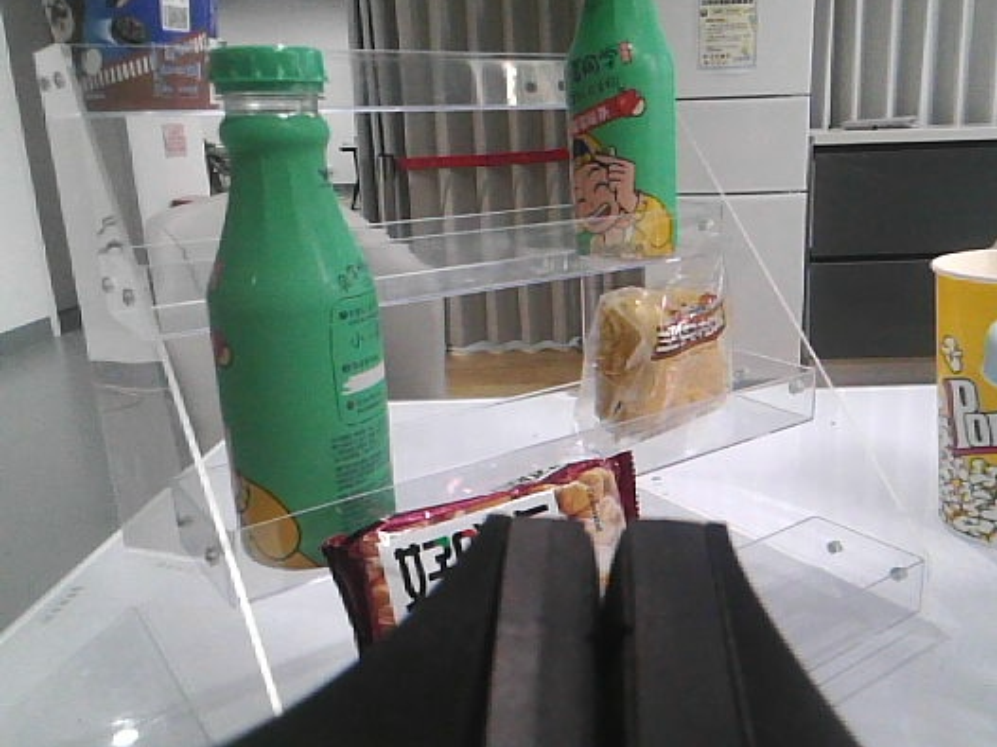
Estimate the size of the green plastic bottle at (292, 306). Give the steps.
Actual size ≈ 19.7 cm
Opposite edges: (264, 47), (321, 562)
Size in the image = √((321 − 264)² + (562 − 47)²) = 518 px
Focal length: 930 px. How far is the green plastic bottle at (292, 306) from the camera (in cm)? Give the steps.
Depth = focal length × actual size / size in the image = 930 × 19.7 / 518 = 35.4 cm
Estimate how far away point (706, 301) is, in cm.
50.3
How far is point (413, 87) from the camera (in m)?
0.541
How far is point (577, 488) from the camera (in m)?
0.403
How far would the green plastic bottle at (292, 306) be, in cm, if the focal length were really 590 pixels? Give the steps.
Depth = focal length × actual size / size in the image = 590 × 19.7 / 518 = 22.4 cm
